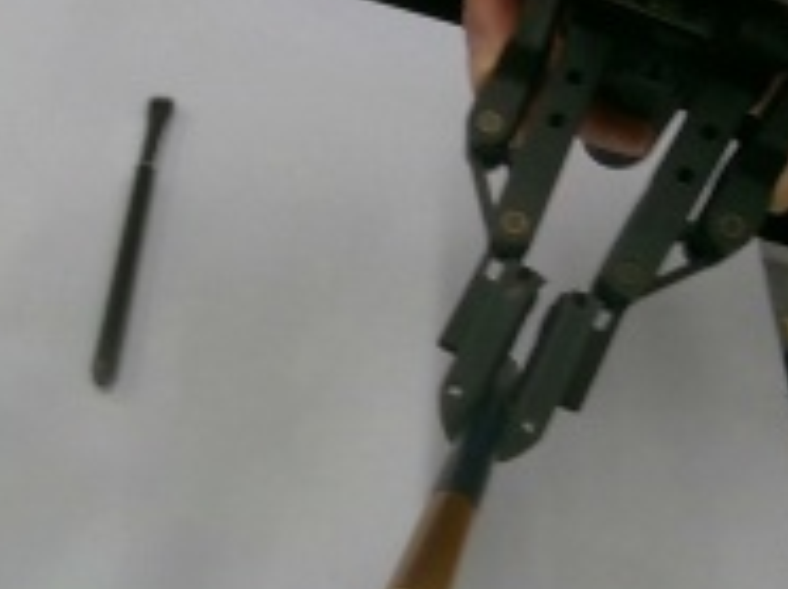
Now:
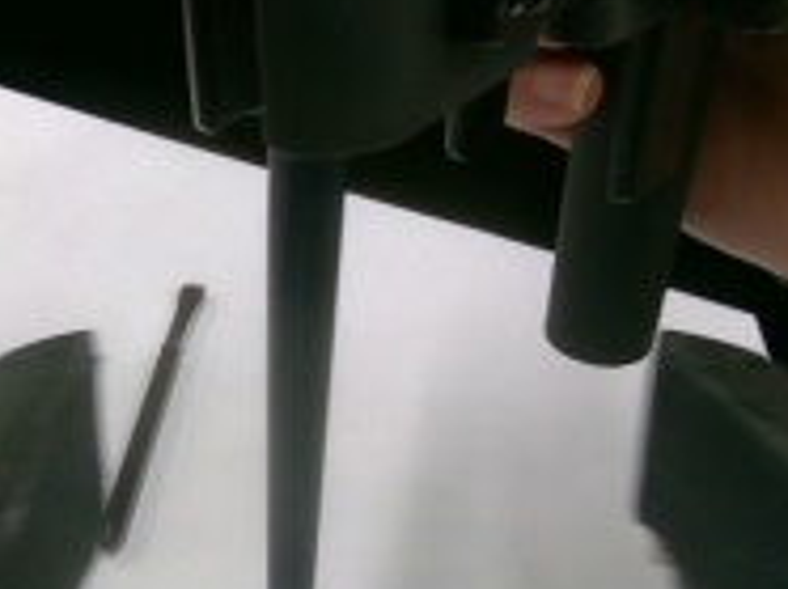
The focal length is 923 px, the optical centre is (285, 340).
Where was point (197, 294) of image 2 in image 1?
[165, 108]
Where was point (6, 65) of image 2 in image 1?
out of view
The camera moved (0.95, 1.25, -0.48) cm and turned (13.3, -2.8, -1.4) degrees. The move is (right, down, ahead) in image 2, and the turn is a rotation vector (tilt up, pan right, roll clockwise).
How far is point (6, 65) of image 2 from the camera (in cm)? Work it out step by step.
Same point in image 1: out of view, so can't triangulate
Depth by eye ~ 103.3 cm
